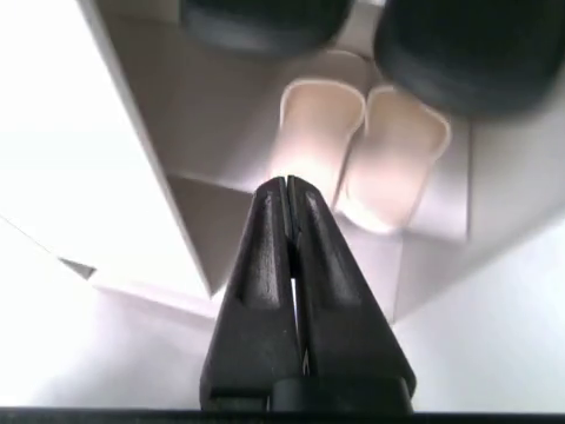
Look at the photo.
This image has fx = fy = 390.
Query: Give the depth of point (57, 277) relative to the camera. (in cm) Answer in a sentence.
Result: I'd estimate 74.3 centimetres.
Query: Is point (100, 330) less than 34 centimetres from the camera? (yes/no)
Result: No.
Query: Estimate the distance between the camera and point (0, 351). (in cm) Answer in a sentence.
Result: It's roughly 69.2 centimetres from the lens.
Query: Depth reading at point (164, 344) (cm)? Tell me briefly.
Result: 68.4 centimetres or so.
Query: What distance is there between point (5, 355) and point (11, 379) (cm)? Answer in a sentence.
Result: They're about 4.7 centimetres apart.
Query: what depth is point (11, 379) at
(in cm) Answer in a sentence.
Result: The depth is 67.9 centimetres.
